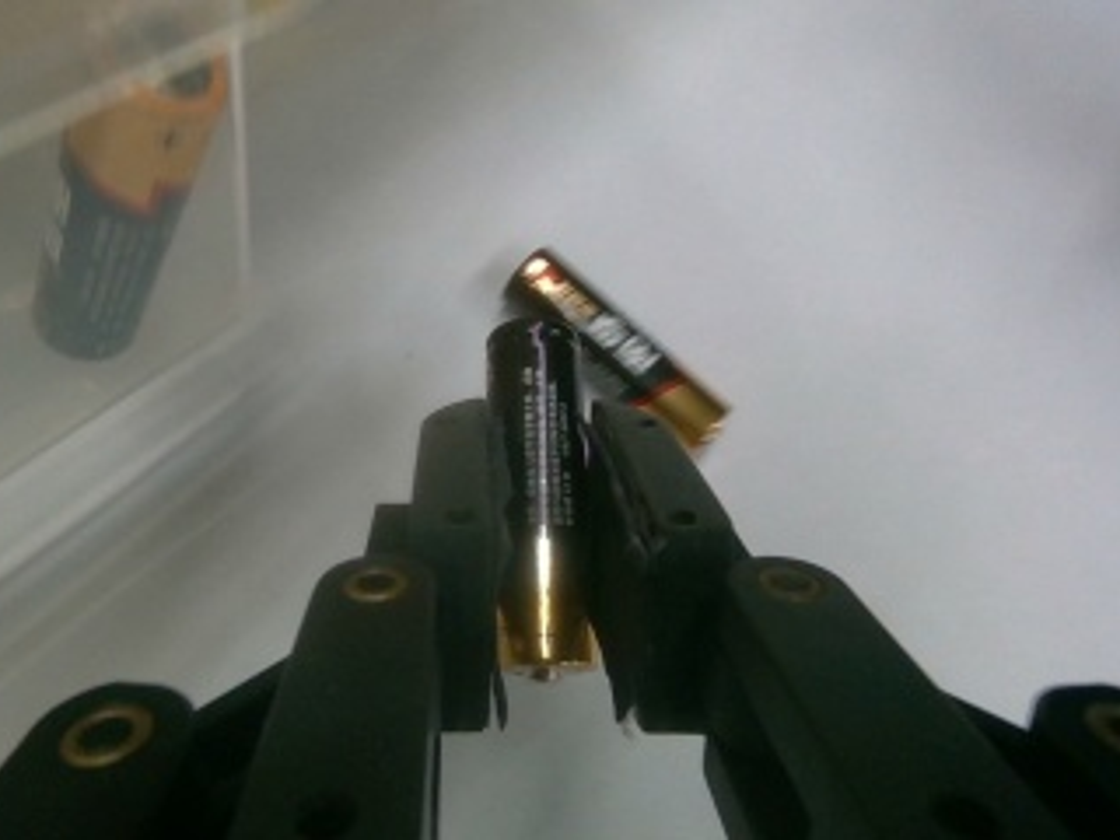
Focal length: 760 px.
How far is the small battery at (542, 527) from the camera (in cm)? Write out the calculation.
True size ~ 5.1 cm
Edges: (531, 319), (550, 675)
Apparent size = sqrt((550 - 531)**2 + (675 - 319)**2) = 357 px
Depth = focal length * true size / apparent size = 760 * 5.1 / 357 = 10.9 cm
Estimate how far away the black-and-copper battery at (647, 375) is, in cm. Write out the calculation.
True size ~ 5.0 cm
Edges: (521, 265), (716, 436)
Apparent size = sqrt((716 - 521)**2 + (436 - 265)**2) = 259 px
Depth = focal length * true size / apparent size = 760 * 5.0 / 259 = 14.7 cm
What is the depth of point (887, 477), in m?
0.164
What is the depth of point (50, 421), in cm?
13.0
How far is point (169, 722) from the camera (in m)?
0.058
